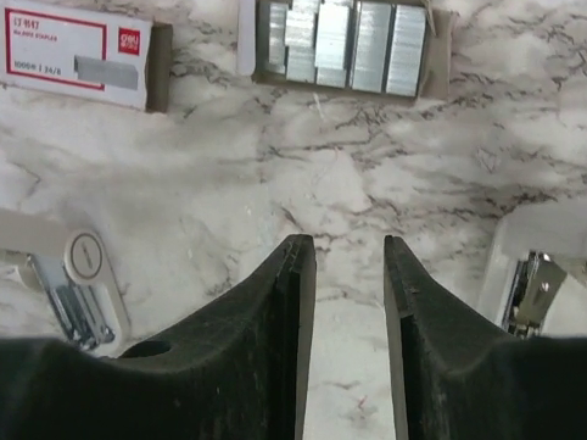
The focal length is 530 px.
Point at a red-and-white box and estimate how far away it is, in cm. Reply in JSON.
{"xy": [71, 51], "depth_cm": 21.4}
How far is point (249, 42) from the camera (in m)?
0.204
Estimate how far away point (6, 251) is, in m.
0.208
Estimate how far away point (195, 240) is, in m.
0.247
